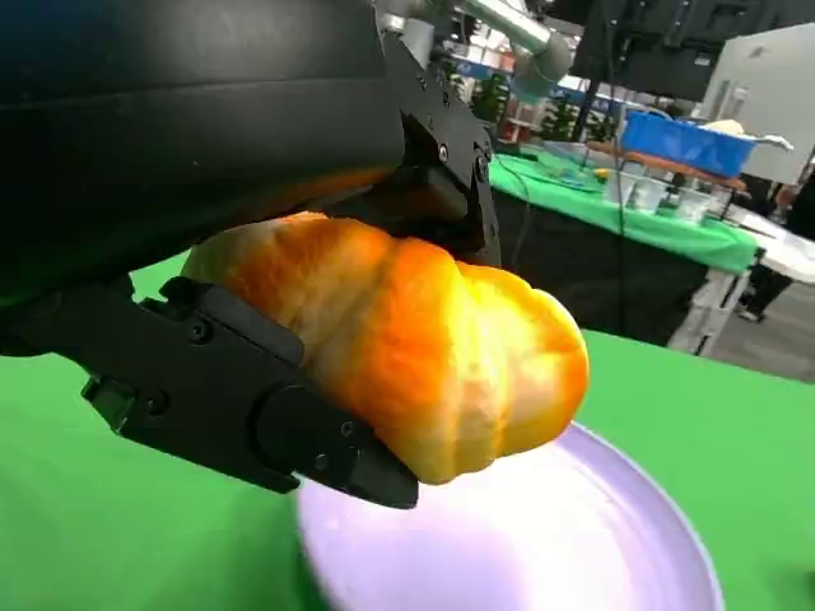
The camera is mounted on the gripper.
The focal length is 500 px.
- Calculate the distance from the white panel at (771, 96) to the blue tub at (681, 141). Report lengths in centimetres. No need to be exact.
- Straight line: 57 centimetres.
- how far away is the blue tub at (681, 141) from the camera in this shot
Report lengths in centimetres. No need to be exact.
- Depth: 97 centimetres.
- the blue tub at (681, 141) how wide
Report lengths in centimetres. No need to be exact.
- About 8 centimetres, judging by the image.
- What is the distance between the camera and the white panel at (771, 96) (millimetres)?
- Somewhere near 1296 millimetres.
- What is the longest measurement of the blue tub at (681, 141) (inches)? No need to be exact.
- I'd guess 9 inches.
